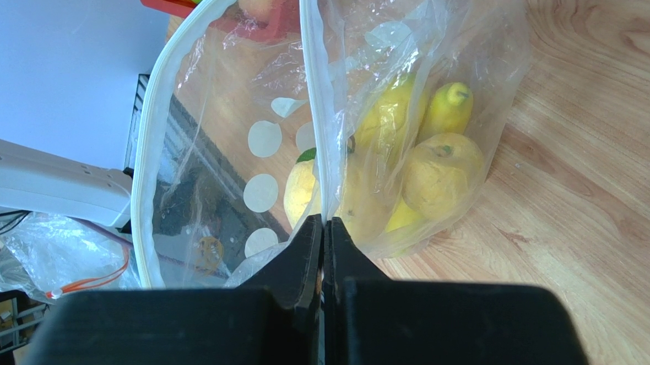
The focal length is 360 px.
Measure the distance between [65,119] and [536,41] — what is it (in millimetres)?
748

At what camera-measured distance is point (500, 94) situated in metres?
0.28

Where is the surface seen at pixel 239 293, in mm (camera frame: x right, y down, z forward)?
(-9, 11, 35)

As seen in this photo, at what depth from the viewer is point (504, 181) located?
0.29 m

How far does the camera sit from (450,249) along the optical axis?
330 millimetres

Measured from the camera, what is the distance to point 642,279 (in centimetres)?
24.2

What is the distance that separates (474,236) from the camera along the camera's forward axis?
313 millimetres

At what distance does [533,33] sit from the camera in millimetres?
259

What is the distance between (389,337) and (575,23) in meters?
0.29

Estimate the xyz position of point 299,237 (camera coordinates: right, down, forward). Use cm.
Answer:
(-0.8, 1.8, 11.8)

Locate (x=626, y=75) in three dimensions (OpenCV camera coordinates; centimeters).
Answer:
(19.6, -6.9, 23.0)

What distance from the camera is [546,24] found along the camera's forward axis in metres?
0.25

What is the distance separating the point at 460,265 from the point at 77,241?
717mm

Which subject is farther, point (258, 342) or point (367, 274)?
point (367, 274)

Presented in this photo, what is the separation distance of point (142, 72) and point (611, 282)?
0.77 meters

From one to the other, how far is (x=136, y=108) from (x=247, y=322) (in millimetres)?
801

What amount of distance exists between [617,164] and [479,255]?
0.12m

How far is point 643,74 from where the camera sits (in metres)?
0.23

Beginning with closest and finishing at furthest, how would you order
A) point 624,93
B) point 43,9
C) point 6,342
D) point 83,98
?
point 624,93 < point 43,9 < point 83,98 < point 6,342

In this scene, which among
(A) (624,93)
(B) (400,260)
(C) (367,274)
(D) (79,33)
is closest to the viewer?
(C) (367,274)

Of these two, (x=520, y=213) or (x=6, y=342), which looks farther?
(x=6, y=342)

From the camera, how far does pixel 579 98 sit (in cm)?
24.8

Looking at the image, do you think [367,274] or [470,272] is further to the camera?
[470,272]
